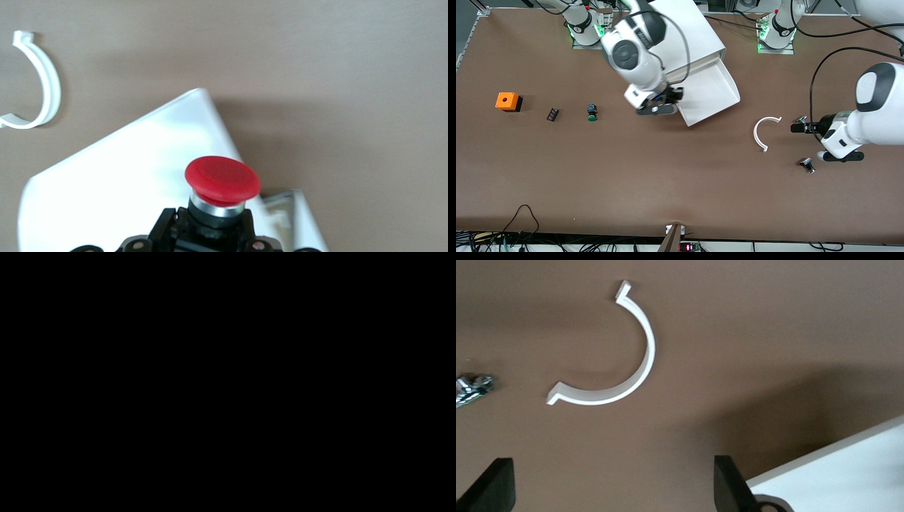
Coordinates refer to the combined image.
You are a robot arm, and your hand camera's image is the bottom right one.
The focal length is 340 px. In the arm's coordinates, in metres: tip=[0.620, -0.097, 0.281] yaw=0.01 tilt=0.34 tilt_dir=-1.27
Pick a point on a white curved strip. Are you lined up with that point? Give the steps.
White curved strip: pixel (641, 370)
Where the gripper would land: (605, 295)
Offset right in the image ≈ 0.043 m
Offset up in the image ≈ -0.105 m
Image right, in the arm's axes = (cos(yaw), sin(yaw)) = (cos(0.01), sin(0.01)) = (1.000, 0.010)
Image up, in the arm's axes = (-sin(yaw), cos(yaw)) = (-0.010, 1.000)
Move = offset right × image right + offset up × image up = 0.043 × (1.000, 0.010) + (-0.105) × (-0.010, 1.000) = (0.044, -0.105) m
Target = tip + move = (0.620, -0.097) + (0.044, -0.105) = (0.664, -0.202) m
Length of the move = √(0.044² + (-0.105)²) = 0.114 m
Lined up (within 0.02 m)? 0.114 ≥ 0.02, so no
